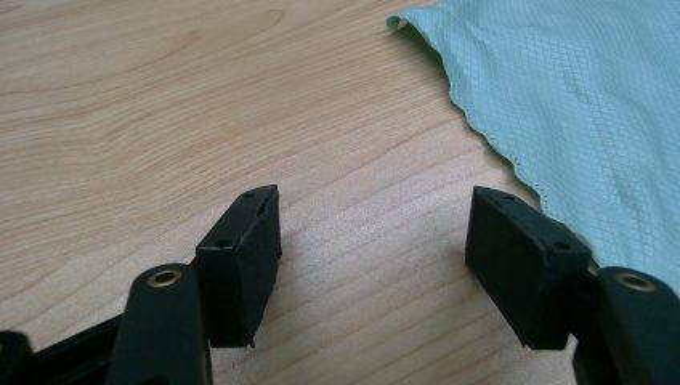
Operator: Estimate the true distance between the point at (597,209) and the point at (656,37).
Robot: 10.7 centimeters
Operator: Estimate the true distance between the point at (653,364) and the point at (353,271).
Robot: 7.0 centimeters
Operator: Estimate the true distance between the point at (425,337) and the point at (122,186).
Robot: 11.0 centimeters
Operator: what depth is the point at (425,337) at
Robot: 9.5 centimeters
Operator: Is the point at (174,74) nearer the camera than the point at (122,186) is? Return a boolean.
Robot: false
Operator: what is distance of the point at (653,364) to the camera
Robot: 4.5 centimeters
